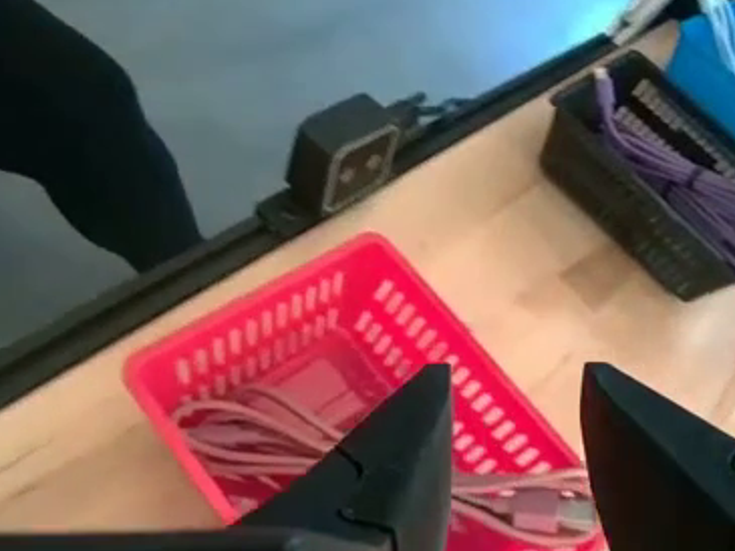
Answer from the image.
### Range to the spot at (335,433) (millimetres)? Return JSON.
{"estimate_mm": 258}

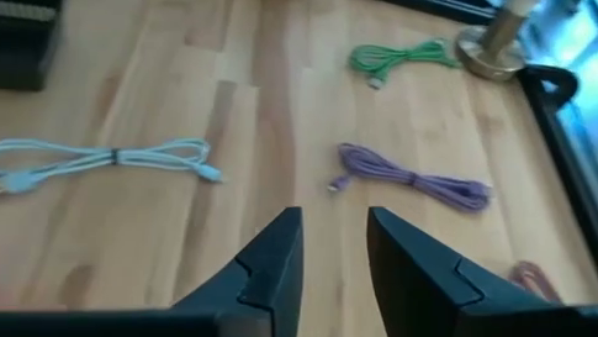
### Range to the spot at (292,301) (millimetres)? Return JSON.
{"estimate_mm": 81}

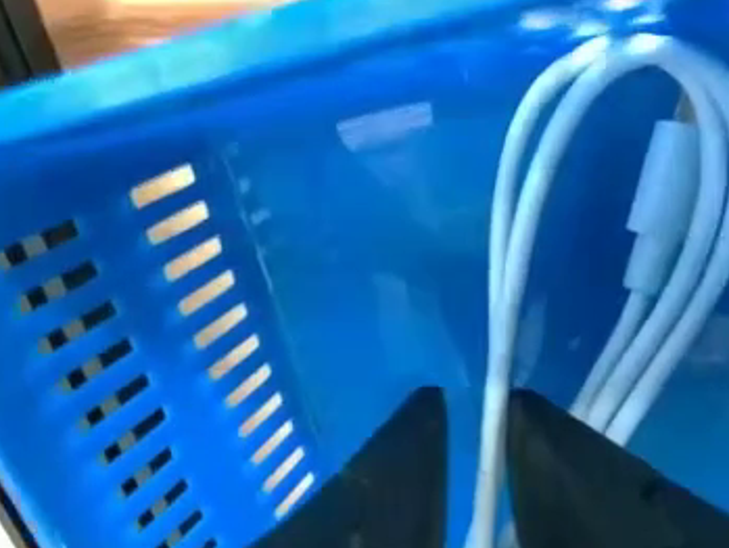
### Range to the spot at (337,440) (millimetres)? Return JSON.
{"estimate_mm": 162}

